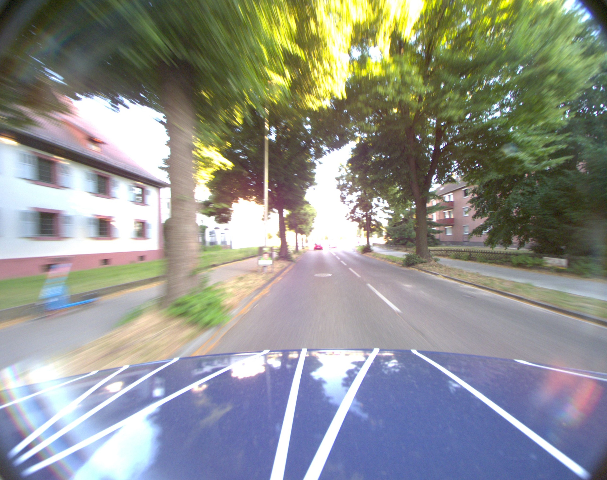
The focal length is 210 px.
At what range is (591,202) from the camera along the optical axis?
29.3 feet

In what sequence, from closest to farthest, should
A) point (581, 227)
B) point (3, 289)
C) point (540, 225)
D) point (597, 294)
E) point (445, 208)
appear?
1. point (597, 294)
2. point (3, 289)
3. point (581, 227)
4. point (540, 225)
5. point (445, 208)

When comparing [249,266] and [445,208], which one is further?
[445,208]

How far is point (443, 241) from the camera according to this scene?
38257 mm

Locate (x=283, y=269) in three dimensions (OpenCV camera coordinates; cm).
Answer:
(-117, 149, 1194)

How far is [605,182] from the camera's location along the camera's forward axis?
8893mm

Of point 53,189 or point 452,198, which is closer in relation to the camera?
point 53,189

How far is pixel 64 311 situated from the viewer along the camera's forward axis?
180 inches

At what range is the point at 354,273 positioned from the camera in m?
10.5

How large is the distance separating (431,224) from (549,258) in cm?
2683

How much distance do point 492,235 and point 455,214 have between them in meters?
24.0

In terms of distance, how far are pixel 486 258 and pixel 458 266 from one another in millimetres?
1923

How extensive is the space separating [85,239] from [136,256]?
157 inches

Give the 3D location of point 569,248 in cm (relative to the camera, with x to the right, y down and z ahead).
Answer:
(1197, 28, 965)

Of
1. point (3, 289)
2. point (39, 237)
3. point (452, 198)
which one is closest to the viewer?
point (3, 289)

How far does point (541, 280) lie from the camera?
25.4ft

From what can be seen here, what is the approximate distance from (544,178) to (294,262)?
15.8m

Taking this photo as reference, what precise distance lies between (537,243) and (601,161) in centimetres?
409

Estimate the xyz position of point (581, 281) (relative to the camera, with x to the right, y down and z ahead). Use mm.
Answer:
(9769, 1377, 7529)

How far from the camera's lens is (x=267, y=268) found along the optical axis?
12.1 meters

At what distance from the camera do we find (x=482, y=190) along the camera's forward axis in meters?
14.6

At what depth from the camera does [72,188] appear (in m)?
13.1
